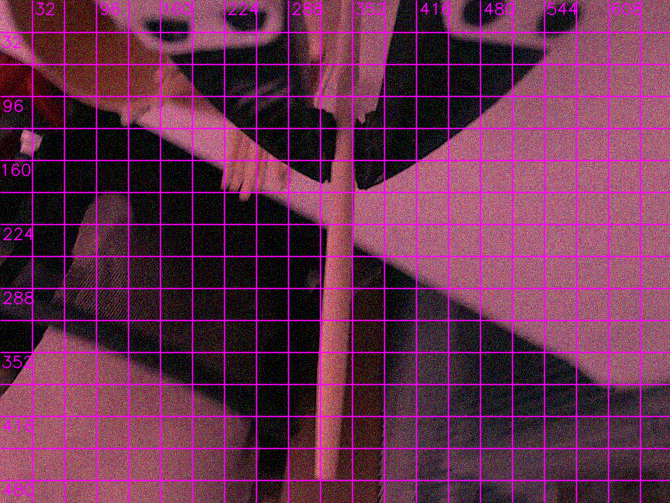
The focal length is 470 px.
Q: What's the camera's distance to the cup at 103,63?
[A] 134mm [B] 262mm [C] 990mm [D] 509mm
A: [B] 262mm
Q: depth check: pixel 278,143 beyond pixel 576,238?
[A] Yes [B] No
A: [B] No
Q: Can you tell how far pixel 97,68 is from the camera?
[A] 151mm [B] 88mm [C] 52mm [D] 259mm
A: [D] 259mm
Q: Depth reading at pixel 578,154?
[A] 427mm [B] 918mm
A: [A] 427mm
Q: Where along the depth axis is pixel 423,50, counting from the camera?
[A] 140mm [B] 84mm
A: [B] 84mm
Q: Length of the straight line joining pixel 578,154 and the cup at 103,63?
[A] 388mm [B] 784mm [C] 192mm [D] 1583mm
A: [A] 388mm
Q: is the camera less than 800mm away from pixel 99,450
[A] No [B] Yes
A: [B] Yes
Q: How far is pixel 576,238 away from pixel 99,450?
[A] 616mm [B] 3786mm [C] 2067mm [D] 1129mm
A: [A] 616mm
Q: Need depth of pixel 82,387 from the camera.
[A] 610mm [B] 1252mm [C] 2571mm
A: [A] 610mm
